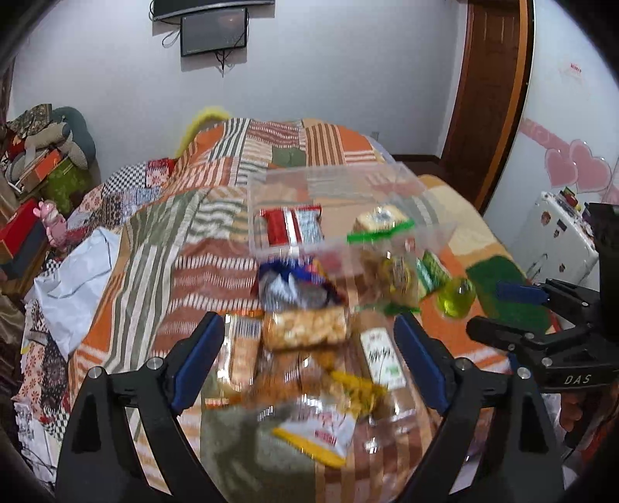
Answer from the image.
Report the depth value at the surface at (141,290). Use cm.
=> 28 centimetres
Report the depth value at the surface at (183,189). Use cm.
=> 51 centimetres
Report the depth value at the surface at (459,75). Use cm.
=> 143 centimetres
Report the depth value at the surface at (425,245). Use cm.
=> 29 centimetres
